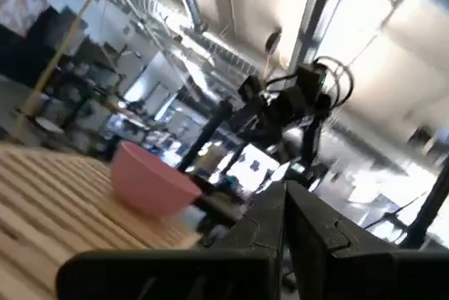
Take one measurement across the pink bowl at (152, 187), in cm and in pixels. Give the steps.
Actual size ≈ 13.4 cm
Opposite edges: (111, 162), (186, 206)
Apparent size = √((186 − 111)² + (206 − 162)²) = 87 px
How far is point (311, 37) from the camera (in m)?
3.14
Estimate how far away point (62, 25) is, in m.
4.47
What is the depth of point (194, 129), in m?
4.87
